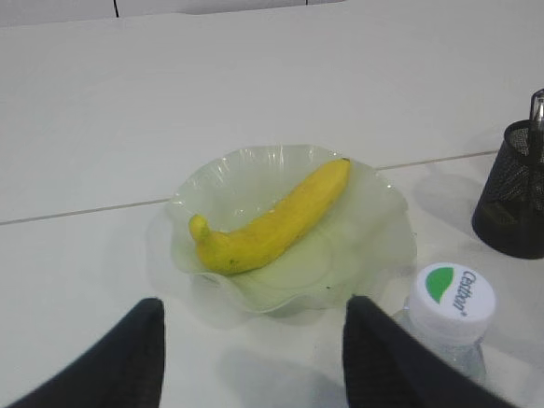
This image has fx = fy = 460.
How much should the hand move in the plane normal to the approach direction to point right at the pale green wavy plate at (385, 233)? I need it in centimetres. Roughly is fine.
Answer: Aligning the claw with the pale green wavy plate at (385, 233) in the gripper's own frame takes 12 centimetres right and 9 centimetres down.
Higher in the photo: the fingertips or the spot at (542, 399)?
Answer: The fingertips are higher in the photo.
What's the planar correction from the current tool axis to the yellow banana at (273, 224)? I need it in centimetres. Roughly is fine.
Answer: The in-plane displacement from the gripper axis to the yellow banana at (273, 224) amounts to 2 centimetres right and 9 centimetres down.
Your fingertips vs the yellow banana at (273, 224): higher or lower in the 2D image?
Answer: The fingertips are lower in the 2D image.
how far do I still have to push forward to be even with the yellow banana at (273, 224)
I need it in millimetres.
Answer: The axial distance from the jaws to the yellow banana at (273, 224) is 290 millimetres.
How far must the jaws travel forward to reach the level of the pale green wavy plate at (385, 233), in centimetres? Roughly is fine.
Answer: The axial distance from the jaws to the pale green wavy plate at (385, 233) is 28 centimetres.
